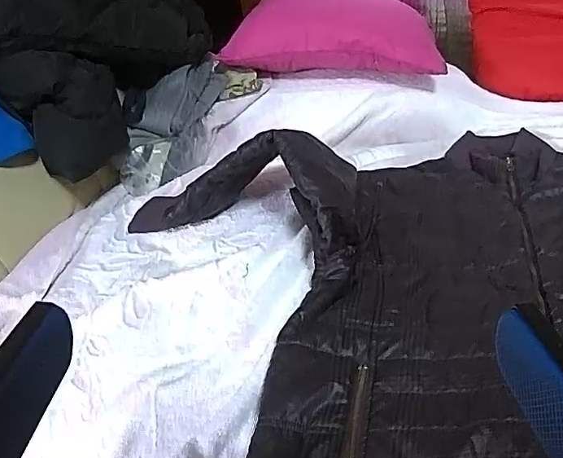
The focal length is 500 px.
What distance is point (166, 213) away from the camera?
67.1 cm

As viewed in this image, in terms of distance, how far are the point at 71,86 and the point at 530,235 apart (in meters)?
0.63

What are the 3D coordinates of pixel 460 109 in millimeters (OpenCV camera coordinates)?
(316, -202, 821)

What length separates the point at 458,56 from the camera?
3.951ft

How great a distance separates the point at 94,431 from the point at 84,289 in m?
0.23

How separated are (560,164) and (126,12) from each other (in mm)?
708

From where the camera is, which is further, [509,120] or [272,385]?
[509,120]

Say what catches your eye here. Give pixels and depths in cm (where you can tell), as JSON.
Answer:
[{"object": "dark quilted jacket", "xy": [487, 336]}, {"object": "white blanket", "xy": [154, 320], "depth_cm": 54.8}]

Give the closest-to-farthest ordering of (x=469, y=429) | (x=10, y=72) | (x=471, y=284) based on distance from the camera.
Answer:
1. (x=469, y=429)
2. (x=471, y=284)
3. (x=10, y=72)

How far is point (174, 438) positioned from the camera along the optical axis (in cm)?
41.7

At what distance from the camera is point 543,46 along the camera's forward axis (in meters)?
0.94

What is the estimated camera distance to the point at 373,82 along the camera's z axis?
2.805 feet

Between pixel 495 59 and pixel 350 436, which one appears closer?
pixel 350 436

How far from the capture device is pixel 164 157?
0.81 meters

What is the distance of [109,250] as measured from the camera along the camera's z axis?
0.68 meters

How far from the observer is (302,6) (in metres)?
0.87

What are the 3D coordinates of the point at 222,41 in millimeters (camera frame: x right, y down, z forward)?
(-144, -451, 1148)

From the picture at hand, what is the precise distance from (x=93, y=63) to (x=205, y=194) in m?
0.28
